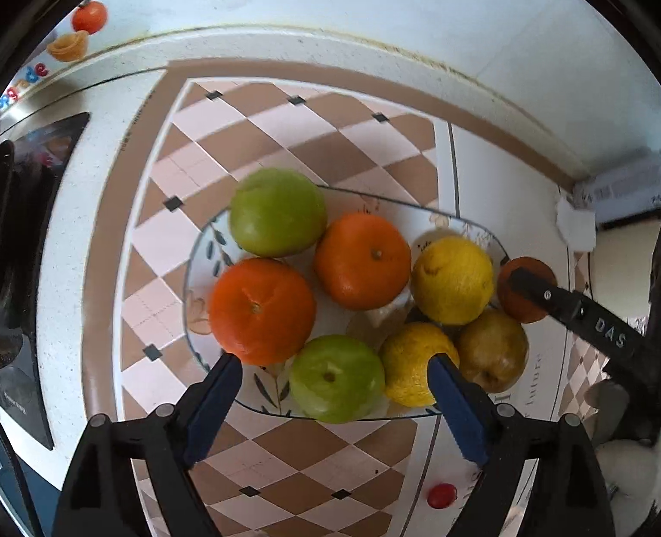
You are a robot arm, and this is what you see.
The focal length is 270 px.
Weighing the point at (213,384) against the point at (285,147) for camera distance, the nearer is the point at (213,384).
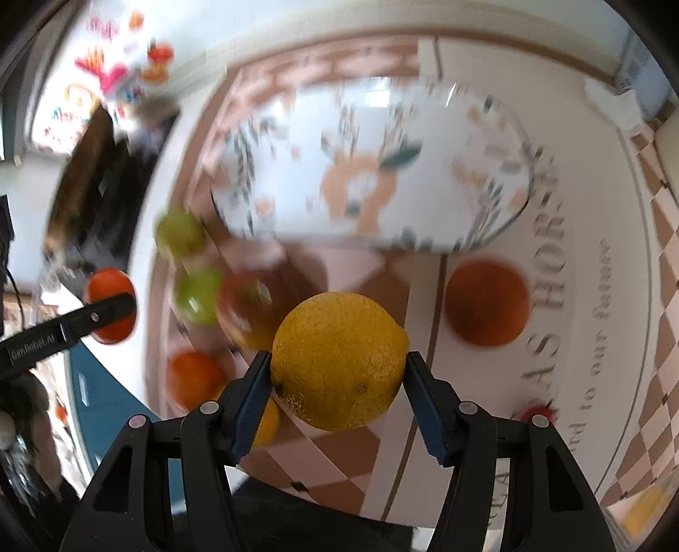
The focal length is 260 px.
Weighing the point at (279,267) against the point at (264,277) for camera distance, the nearer is the point at (264,277).
